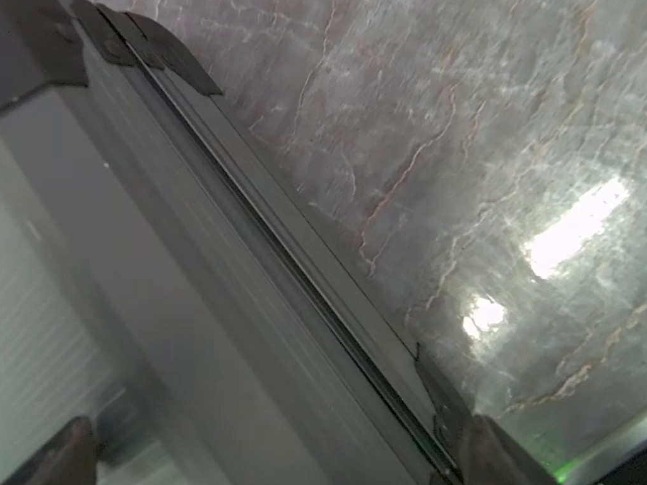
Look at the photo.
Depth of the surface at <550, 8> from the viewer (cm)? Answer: 14.3 cm.
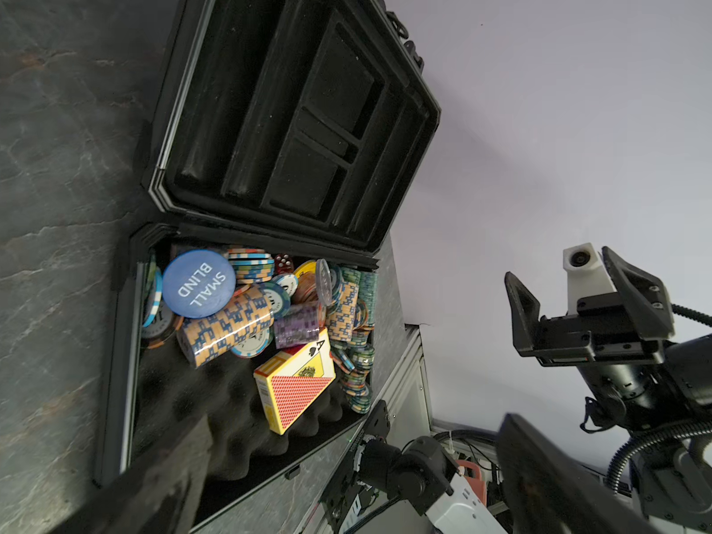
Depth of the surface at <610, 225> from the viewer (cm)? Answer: 49.9 cm.
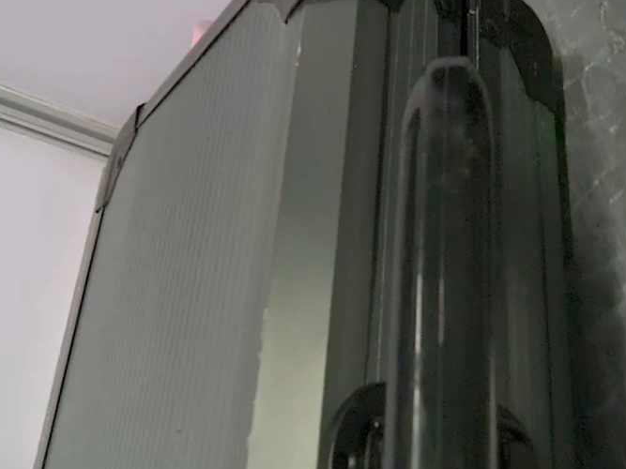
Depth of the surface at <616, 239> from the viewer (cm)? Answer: 19.2 cm.
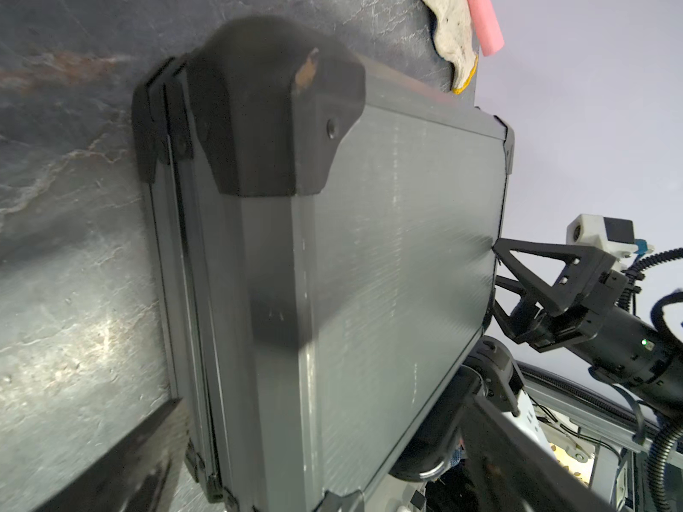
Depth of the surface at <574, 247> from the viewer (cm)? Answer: 25.5 cm.
